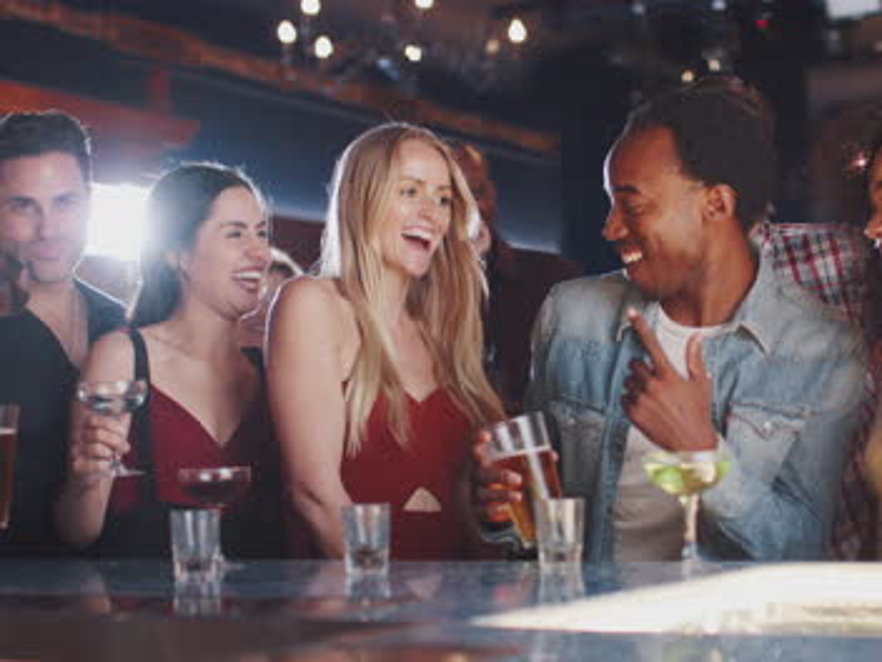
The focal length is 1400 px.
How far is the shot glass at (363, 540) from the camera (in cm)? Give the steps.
Edges: (366, 504), (368, 575)
Physical size: about 11.5 cm
Size in pixels = sqrt((368 - 366)^2 + (575 - 504)^2) = 71 px
Depth = focal length * physical size / size in pixels = 1400 * 11.5 / 71 = 226.8 cm
